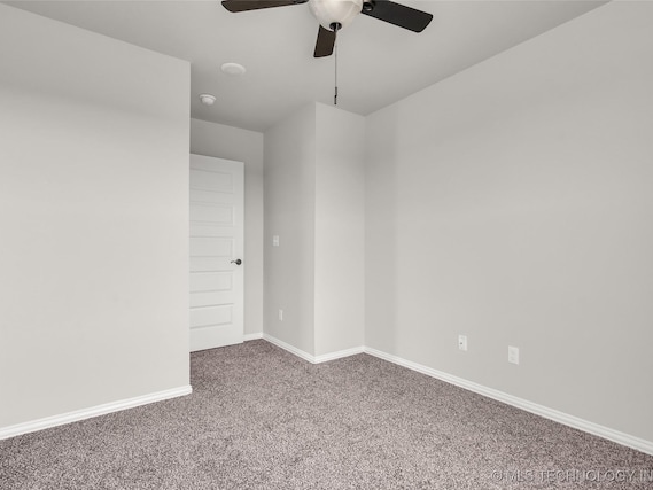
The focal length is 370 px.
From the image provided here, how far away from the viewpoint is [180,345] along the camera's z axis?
2.74 m

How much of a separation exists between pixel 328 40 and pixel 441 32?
897 millimetres

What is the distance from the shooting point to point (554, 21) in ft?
7.36

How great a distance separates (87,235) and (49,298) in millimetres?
429

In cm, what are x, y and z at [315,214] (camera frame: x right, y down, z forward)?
(-11, -29, 350)

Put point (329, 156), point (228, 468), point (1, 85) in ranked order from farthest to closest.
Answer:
point (329, 156)
point (1, 85)
point (228, 468)

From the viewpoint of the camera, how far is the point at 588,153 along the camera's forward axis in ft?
7.09

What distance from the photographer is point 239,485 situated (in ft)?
5.58

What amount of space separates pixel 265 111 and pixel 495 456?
3.45 m

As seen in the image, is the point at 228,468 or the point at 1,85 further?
the point at 1,85

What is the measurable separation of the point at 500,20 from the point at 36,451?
361cm

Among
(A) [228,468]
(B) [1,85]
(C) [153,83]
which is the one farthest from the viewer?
(C) [153,83]

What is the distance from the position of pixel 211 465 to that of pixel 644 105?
293 centimetres

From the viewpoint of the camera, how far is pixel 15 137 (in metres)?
2.19

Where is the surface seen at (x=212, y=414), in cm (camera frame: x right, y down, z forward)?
(-74, 111, 243)

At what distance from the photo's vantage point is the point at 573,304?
2231mm

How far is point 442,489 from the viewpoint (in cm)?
166

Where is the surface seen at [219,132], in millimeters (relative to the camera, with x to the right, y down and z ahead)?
(-1204, -1271, 4214)

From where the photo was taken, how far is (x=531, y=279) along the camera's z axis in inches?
95.9

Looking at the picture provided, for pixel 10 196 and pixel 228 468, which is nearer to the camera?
pixel 228 468

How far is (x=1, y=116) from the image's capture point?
2158mm

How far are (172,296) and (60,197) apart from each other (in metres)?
0.93

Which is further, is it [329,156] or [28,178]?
[329,156]
